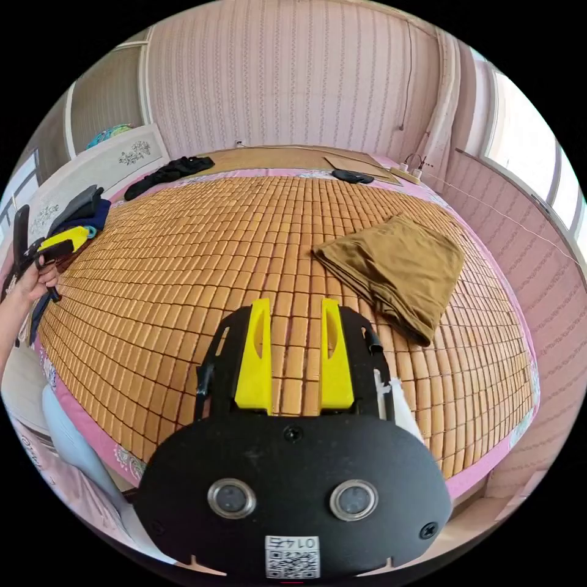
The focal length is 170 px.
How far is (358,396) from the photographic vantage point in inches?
2.29

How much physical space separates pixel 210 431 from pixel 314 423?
0.034m

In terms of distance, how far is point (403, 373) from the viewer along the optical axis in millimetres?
160

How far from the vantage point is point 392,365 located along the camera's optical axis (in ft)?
0.548

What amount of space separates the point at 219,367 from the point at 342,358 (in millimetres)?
56

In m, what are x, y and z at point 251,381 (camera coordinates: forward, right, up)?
(0.065, -0.018, -0.034)

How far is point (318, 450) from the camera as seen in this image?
0.038 m

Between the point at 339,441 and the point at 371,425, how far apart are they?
0.012 meters

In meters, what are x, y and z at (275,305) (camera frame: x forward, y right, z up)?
(0.216, -0.025, -0.008)

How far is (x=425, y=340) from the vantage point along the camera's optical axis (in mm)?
180

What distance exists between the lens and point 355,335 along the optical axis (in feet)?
0.276

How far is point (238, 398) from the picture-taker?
0.058 m

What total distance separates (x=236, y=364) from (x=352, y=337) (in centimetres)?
5.8

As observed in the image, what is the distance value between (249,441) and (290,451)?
1.3 centimetres

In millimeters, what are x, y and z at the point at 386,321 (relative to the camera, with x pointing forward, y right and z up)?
(197, 116, -29)

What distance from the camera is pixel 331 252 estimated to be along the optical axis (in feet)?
0.869

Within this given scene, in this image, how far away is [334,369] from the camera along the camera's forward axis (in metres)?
0.069
